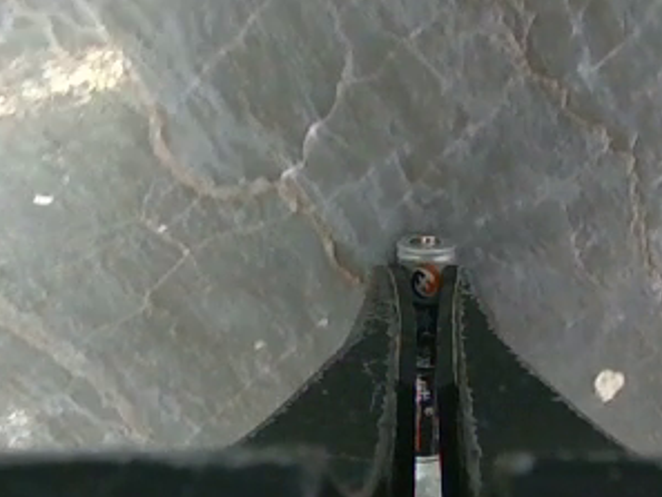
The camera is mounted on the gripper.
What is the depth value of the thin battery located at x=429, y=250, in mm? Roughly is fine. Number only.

148

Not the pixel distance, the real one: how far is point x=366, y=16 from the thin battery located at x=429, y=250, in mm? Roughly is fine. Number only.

41

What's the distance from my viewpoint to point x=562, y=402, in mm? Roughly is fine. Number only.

88

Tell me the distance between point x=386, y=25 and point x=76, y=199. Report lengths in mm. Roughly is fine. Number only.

56

